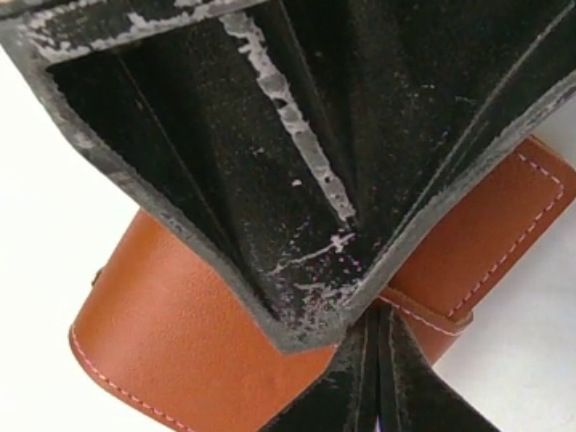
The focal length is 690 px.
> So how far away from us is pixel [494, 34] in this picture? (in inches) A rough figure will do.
I'd say 3 in.
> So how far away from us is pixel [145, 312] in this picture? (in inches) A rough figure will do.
I'd say 6 in.
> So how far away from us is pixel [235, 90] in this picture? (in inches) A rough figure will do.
I'd say 4 in.
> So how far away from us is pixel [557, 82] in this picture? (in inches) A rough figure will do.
I'd say 3 in.
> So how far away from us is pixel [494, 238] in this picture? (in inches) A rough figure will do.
I'd say 6 in.
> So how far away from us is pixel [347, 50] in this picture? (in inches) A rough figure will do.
I'd say 3 in.
